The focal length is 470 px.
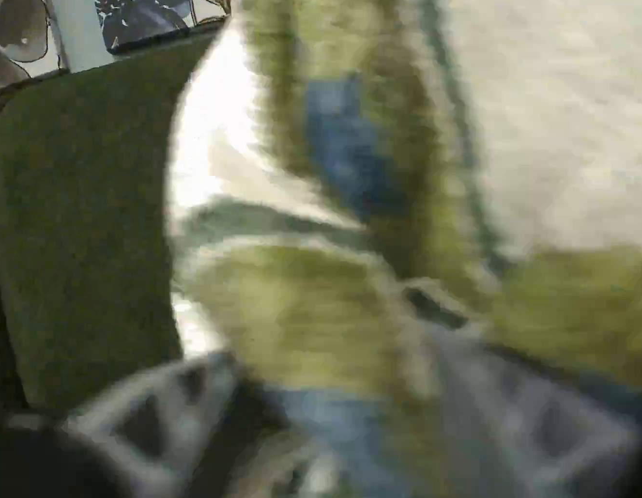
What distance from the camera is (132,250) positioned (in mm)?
527

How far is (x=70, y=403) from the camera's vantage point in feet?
1.727

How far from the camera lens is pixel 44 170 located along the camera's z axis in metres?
0.560

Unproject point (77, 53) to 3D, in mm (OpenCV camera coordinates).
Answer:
(-492, -386, 894)

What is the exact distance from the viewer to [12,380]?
53.8 centimetres

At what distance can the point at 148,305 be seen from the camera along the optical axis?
1.699ft

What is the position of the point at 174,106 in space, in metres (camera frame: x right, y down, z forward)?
(-0.180, -0.171, 0.562)

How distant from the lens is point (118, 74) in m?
0.588

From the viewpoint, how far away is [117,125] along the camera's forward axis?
1.843 ft

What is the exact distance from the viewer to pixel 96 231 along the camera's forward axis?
21.11 inches

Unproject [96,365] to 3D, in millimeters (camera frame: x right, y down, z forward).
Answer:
(-249, 131, 522)

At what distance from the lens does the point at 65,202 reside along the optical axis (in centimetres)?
54.8

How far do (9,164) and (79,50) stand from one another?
440 millimetres
